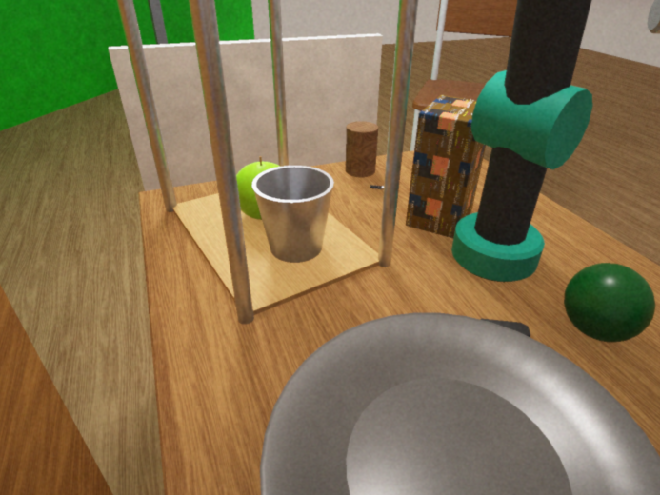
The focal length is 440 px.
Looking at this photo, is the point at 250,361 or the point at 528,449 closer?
the point at 528,449

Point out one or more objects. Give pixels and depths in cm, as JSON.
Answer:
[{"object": "cup", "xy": [295, 218], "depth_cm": 41.9}, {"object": "cylinder", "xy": [361, 148], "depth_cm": 61.2}, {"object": "box", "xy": [444, 167], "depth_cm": 46.9}, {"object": "ball", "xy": [610, 302], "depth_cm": 34.0}]

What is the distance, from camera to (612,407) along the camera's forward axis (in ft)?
0.976

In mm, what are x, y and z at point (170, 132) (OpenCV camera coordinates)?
(-318, -227, 890)

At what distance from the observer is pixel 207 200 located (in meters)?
0.567

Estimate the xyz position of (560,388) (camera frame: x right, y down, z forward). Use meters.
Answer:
(0.168, 0.103, 0.318)

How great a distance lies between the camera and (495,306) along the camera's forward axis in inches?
16.30

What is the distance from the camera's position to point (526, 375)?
0.332 meters

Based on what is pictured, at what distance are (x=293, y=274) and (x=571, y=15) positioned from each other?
31.5cm

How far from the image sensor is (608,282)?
346 millimetres

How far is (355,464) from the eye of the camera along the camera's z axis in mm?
285

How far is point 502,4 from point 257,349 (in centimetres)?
191.8

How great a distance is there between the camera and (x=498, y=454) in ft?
0.951

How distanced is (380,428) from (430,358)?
2.89 inches

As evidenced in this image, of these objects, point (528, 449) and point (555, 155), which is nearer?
point (528, 449)

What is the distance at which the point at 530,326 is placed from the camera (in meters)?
0.392

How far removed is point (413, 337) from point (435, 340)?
0.018 meters

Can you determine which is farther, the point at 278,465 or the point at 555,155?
the point at 555,155
